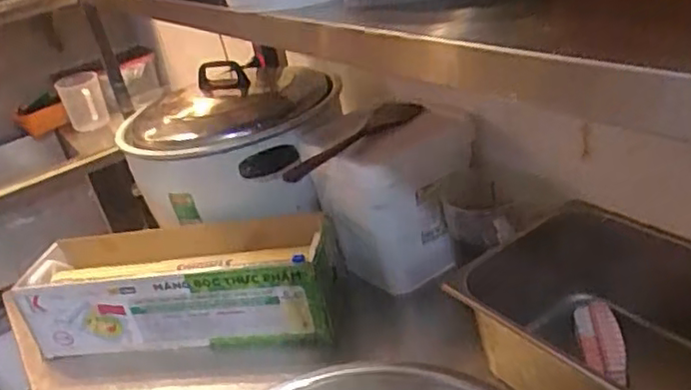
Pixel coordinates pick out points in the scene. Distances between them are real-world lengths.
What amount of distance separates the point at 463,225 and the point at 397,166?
0.685 ft

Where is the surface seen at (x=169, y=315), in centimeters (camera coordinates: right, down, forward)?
(-27.4, 18.7, 100.8)

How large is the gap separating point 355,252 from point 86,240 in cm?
48.6

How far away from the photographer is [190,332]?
102.3 centimetres

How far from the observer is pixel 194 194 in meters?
1.152

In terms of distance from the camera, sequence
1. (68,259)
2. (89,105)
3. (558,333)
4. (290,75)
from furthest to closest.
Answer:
(89,105) > (290,75) > (68,259) > (558,333)

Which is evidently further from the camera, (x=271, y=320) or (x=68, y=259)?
(x=68, y=259)

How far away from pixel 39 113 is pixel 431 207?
5.846 feet

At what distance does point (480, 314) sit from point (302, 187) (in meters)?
0.403

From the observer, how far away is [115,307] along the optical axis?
101.6cm

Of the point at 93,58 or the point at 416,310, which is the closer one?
the point at 416,310

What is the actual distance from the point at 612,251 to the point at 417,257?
0.991 feet

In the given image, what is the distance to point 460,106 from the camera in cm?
103.0

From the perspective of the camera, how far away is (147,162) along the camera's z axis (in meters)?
1.139

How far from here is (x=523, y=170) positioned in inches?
41.54

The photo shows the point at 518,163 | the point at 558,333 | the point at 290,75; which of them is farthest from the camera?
the point at 290,75

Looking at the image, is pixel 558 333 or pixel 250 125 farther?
pixel 250 125

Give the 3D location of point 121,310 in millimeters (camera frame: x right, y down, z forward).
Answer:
(-351, 180, 1016)

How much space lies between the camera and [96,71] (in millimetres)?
2217

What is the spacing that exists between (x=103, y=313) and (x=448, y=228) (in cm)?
56.1

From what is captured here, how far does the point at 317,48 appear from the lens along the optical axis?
543 mm

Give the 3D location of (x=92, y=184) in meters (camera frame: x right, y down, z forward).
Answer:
(-0.816, -0.034, 2.093)

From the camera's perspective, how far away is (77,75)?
2183 millimetres
